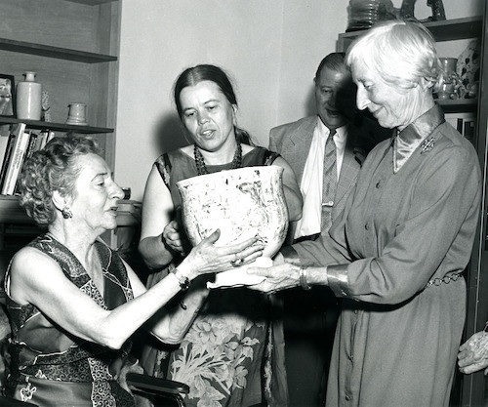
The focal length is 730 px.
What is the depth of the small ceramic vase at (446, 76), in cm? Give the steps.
Endpoints: (449, 57), (445, 100)
True size: about 21.2 cm
Apparent size = sqrt((449 - 445)^2 + (100 - 57)^2) = 43 px
Distance = focal length * true size / apparent size = 730 * 21.2 / 43 = 359.9 cm
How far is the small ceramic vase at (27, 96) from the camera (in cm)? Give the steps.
Endpoints: (28, 71), (28, 120)
True size: about 24.2 cm
Apparent size = 120 - 71 = 49 px
Distance = focal length * true size / apparent size = 730 * 24.2 / 49 = 360.5 cm
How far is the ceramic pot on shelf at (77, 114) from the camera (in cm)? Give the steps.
Endpoints: (76, 103), (76, 125)
True size: about 11.7 cm
Apparent size = 125 - 103 = 22 px
Distance = focal length * true size / apparent size = 730 * 11.7 / 22 = 388.2 cm
